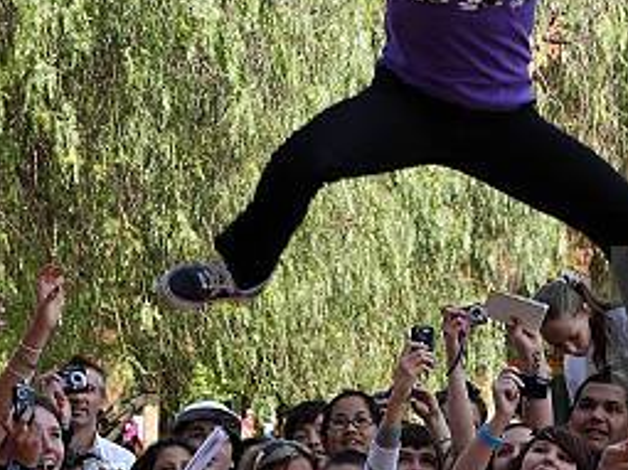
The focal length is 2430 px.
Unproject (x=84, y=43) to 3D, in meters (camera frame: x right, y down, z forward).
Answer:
(-1.59, -1.34, 17.01)

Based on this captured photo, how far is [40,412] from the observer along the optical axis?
8386mm

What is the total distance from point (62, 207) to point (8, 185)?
414mm

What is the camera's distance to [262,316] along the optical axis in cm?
1770

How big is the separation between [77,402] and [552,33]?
537 inches

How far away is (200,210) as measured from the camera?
17157mm

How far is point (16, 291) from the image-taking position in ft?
56.6

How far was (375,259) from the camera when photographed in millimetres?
18464

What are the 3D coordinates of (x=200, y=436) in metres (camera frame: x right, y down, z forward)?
(-0.44, 0.78, 9.52)

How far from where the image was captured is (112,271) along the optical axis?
1728 cm

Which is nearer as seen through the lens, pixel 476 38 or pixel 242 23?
pixel 476 38

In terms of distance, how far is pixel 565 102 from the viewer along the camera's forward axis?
22.9m

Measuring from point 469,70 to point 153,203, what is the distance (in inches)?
429

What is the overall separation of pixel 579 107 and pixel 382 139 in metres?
16.8

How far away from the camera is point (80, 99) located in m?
17.1

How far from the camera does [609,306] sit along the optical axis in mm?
9063

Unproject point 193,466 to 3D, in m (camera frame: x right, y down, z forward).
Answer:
(-0.36, 0.70, 7.42)

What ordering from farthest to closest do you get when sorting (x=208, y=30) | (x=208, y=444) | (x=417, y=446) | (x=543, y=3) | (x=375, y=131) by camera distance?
1. (x=543, y=3)
2. (x=208, y=30)
3. (x=417, y=446)
4. (x=208, y=444)
5. (x=375, y=131)

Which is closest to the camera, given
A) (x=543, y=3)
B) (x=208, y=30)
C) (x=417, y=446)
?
(x=417, y=446)

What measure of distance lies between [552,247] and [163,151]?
4.77m

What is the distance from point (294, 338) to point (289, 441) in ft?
29.1

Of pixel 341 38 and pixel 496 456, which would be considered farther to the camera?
pixel 341 38

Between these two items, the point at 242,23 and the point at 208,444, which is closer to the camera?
the point at 208,444
